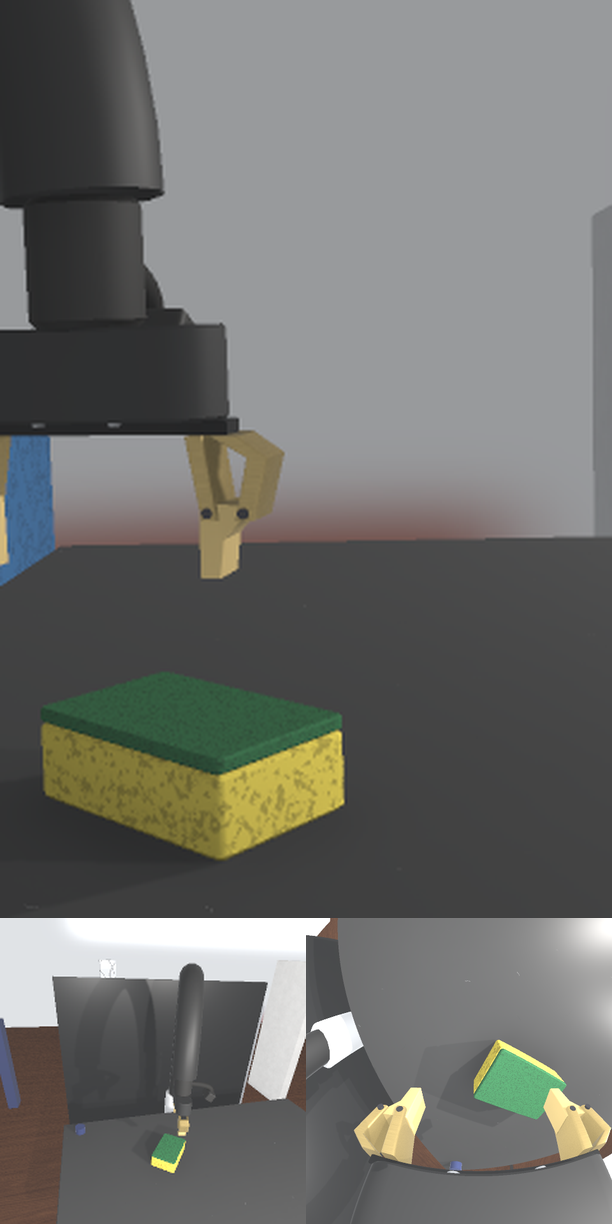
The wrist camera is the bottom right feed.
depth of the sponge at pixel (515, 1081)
14.9 cm
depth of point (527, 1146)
27.2 cm
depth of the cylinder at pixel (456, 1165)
31.2 cm
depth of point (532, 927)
9.0 cm
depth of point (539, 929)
8.9 cm
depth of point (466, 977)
13.5 cm
